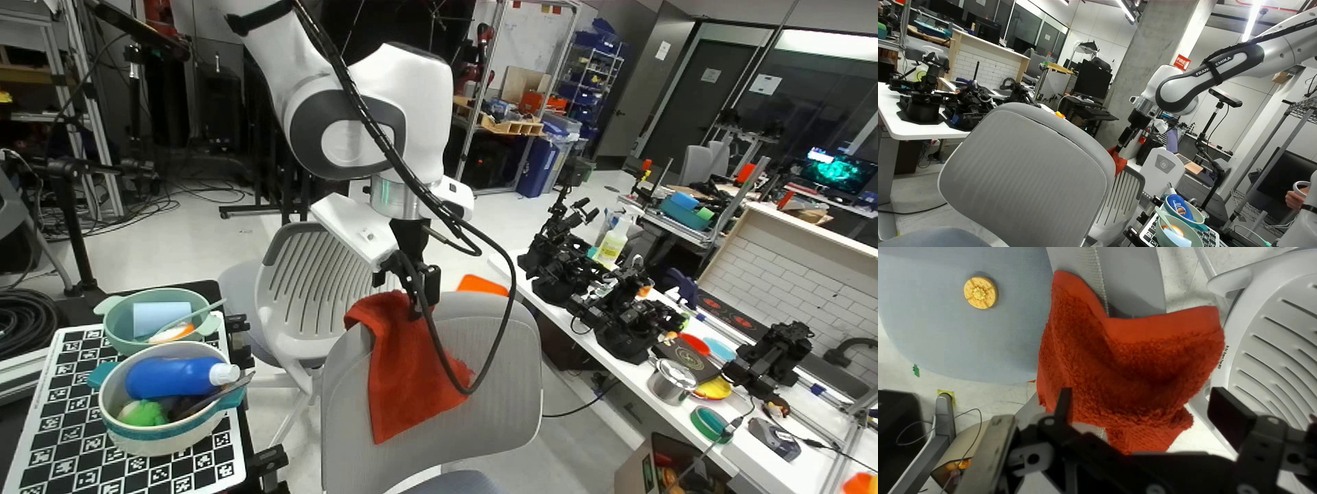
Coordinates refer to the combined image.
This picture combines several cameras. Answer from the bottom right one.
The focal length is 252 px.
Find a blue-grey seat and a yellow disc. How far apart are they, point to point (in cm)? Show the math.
Blue-grey seat: at (991, 349), depth ≈ 67.2 cm
Yellow disc: at (980, 293), depth ≈ 58.7 cm
Offset across the image ≈ 12.6 cm
Depth offset = 67.2 - 58.7 = 8.5 cm
Total distance = √(offset across the image² + depth offset²) = √(12.6² + 8.5²) = 15.2 cm
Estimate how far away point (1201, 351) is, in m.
0.174
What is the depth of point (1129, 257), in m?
0.170
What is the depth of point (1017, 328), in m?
0.654
